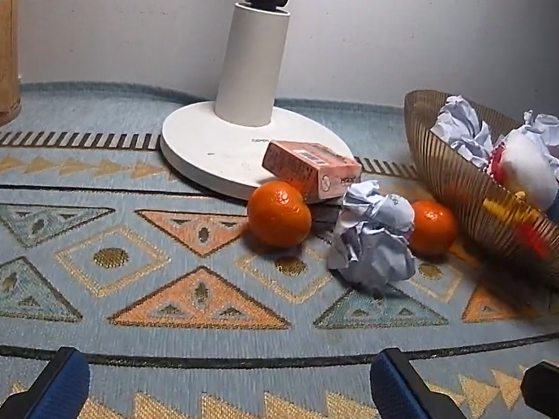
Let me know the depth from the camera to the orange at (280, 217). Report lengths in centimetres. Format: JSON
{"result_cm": 21.8}

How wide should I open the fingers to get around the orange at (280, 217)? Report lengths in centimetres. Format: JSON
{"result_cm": 3.4}

